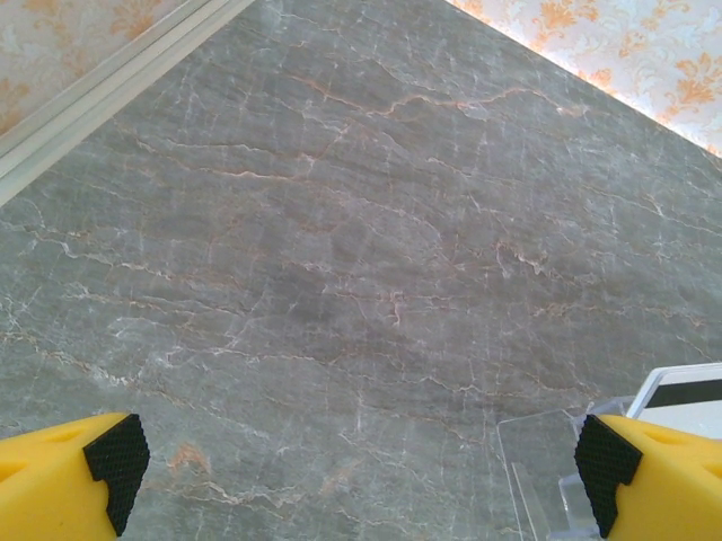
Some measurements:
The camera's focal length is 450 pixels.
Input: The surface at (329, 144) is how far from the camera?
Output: 0.317 m
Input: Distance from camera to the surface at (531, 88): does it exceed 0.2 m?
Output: yep
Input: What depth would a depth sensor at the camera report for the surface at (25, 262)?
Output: 0.243 m
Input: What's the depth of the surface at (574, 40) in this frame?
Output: 0.405 m
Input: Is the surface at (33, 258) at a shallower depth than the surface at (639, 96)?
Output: yep
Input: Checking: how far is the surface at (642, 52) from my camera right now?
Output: 0.387 m
